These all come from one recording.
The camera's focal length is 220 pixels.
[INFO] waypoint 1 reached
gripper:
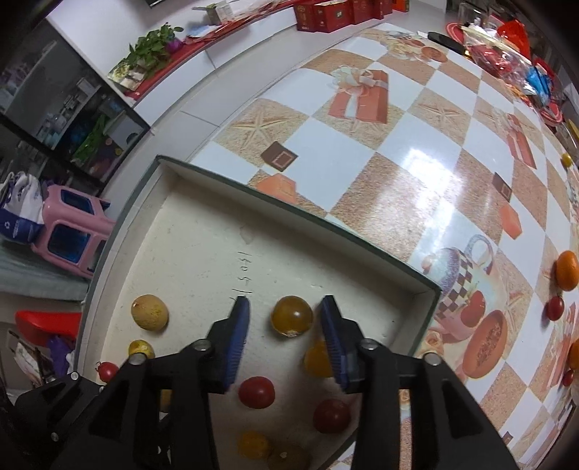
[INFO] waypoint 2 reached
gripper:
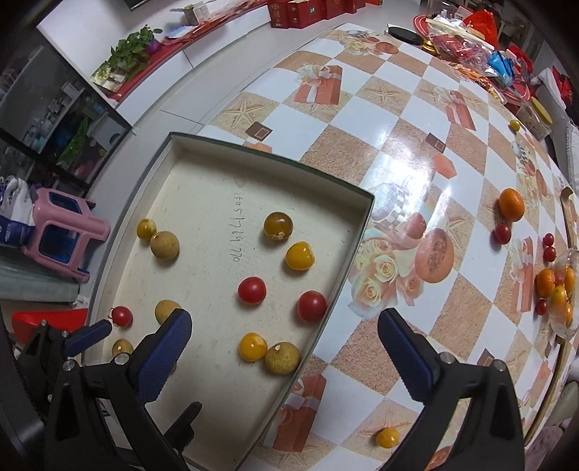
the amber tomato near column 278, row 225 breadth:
23 mm
